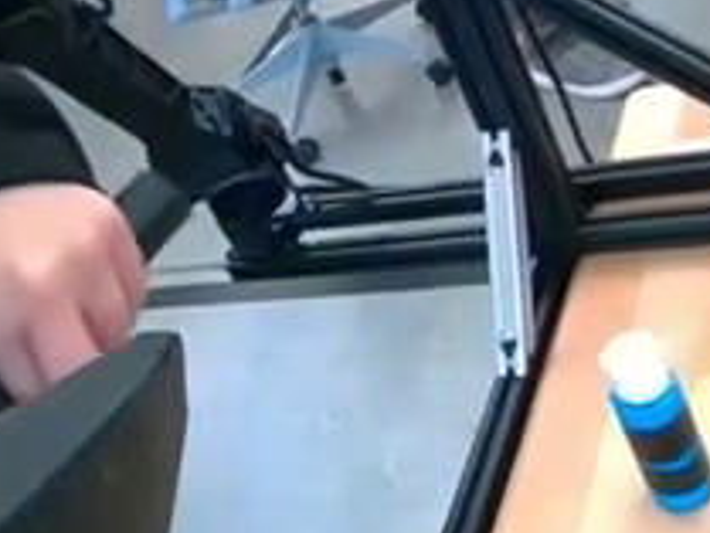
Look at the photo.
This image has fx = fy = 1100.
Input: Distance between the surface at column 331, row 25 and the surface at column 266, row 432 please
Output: Around 131 centimeters.
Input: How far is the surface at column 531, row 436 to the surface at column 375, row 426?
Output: They're about 132 centimeters apart.
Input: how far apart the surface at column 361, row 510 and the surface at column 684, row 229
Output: About 120 centimeters.
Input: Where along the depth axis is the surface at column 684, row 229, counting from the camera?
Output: Depth: 70 centimeters.
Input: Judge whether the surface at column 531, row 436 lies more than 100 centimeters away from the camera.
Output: Nope
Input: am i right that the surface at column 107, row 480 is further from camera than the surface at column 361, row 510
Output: Nope
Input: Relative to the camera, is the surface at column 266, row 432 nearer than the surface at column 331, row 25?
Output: Yep
